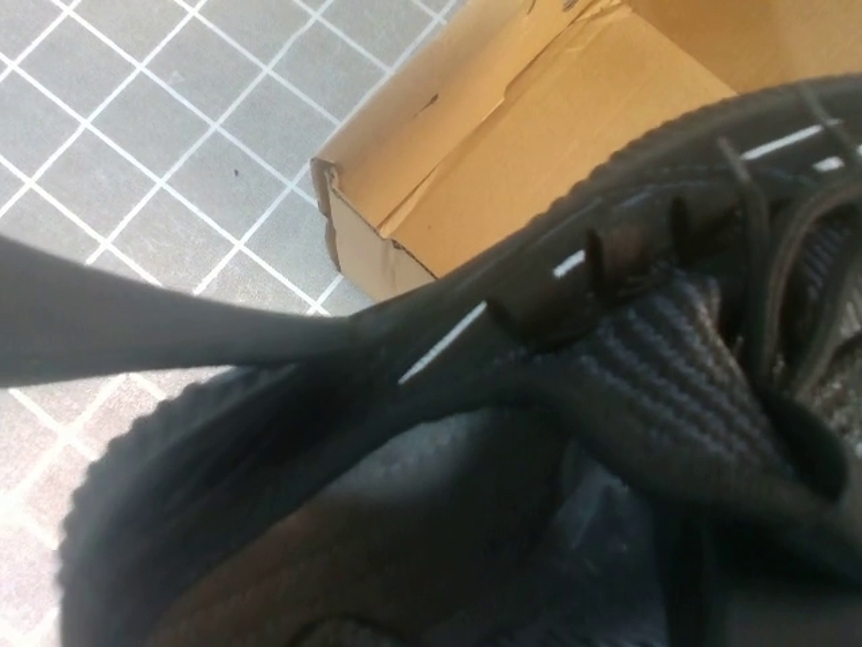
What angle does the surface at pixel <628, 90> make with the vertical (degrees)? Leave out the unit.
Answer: 85
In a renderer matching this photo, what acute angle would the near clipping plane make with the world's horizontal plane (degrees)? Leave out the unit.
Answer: 12
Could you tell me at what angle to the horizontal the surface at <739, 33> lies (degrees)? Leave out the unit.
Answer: 81
